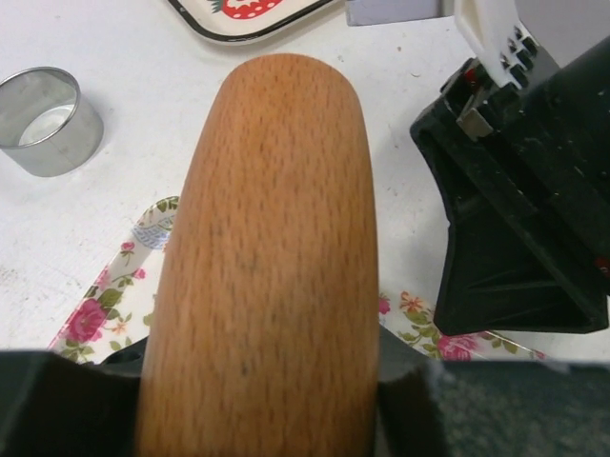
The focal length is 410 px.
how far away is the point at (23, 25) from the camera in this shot The camera is 36.1 cm from the point at (23, 25).
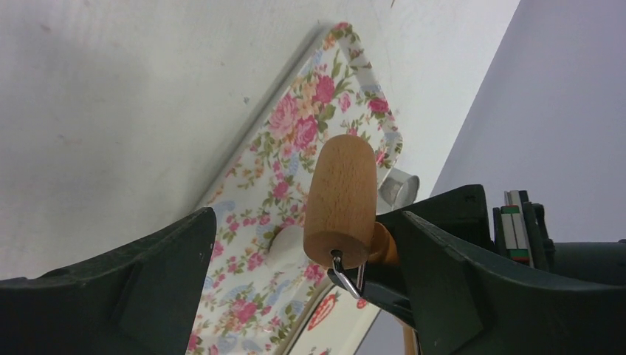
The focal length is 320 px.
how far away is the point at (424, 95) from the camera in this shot The camera is 42.3 cm from the point at (424, 95).
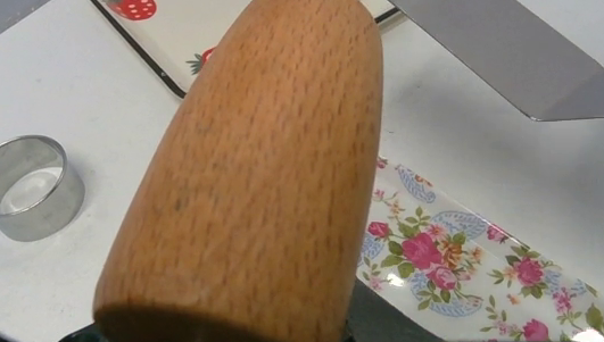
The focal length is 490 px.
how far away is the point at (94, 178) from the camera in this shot The camera is 36.9 cm from the point at (94, 178).
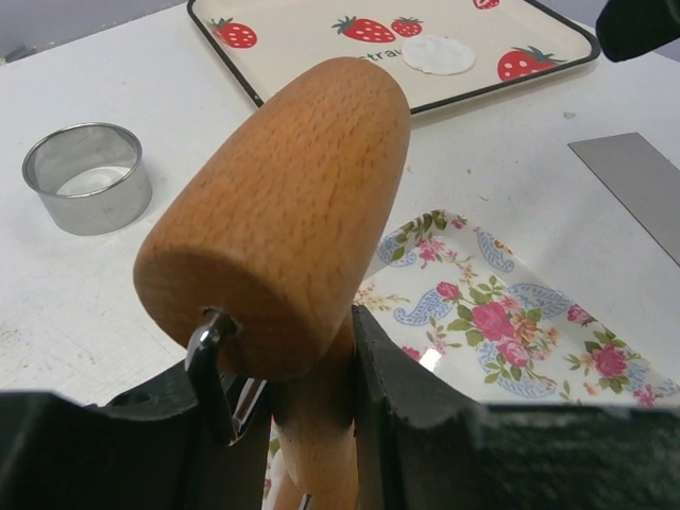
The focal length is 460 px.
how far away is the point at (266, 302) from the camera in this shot The camera is 7.0 cm from the point at (266, 302).
